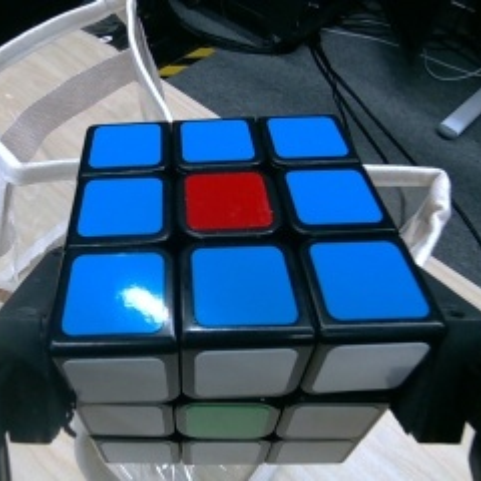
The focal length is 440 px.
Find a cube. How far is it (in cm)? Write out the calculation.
Pixel: (239, 279)
Edge pixels: (57, 296), (426, 286)
Apparent size = √((426 − 57)² + (296 − 286)²) = 369 px
Actual size ≈ 5.9 cm
Depth = focal length × actual size / apparent size = 440 × 5.9 / 369 = 7.0 cm
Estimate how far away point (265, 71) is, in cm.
160.9
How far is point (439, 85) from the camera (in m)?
1.645
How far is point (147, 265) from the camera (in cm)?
7.4
